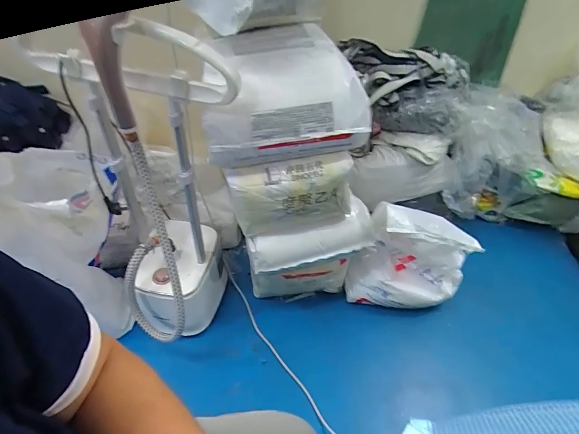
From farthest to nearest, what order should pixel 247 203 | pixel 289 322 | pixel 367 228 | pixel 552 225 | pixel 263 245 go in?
pixel 552 225 → pixel 289 322 → pixel 367 228 → pixel 263 245 → pixel 247 203

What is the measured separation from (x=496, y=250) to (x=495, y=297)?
22.8 cm

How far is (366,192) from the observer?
43.03 inches

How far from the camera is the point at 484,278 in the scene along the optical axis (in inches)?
63.75

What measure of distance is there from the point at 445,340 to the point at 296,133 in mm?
1441

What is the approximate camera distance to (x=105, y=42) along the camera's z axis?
1.783ft

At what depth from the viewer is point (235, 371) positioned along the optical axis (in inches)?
40.09

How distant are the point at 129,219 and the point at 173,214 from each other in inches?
5.44

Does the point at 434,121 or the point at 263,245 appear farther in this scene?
the point at 434,121

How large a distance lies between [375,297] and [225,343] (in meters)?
0.505

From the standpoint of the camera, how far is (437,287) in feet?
3.684

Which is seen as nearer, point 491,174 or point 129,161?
point 129,161

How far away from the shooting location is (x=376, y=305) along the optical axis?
117.2 centimetres

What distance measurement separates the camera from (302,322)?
1.200 metres

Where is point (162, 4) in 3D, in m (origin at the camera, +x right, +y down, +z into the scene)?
(-0.295, -0.495, 0.803)

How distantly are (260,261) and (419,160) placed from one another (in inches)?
22.00

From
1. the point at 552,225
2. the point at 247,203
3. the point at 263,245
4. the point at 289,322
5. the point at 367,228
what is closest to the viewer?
the point at 247,203

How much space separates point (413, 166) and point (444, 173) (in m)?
0.148

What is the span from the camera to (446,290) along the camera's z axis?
3.730 ft

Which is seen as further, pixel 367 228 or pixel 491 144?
pixel 491 144

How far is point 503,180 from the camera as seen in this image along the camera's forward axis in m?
1.237

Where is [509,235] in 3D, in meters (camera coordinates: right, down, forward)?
(0.973, 0.083, 1.522)

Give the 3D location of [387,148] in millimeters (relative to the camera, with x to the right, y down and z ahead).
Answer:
(309, -215, 1080)
